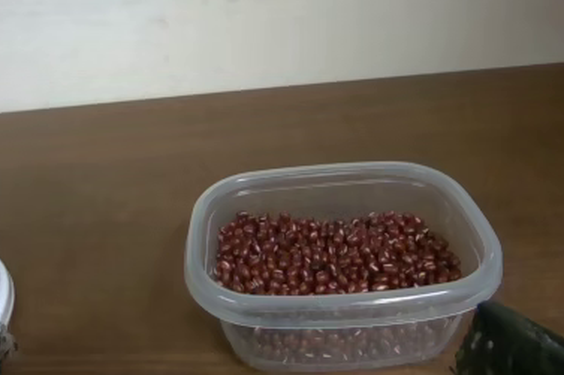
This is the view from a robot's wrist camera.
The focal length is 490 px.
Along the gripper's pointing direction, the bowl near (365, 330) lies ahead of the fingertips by 11 centimeters.
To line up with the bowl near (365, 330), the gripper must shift right.
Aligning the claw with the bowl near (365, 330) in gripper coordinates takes 6 centimeters to the right and 11 centimeters down.
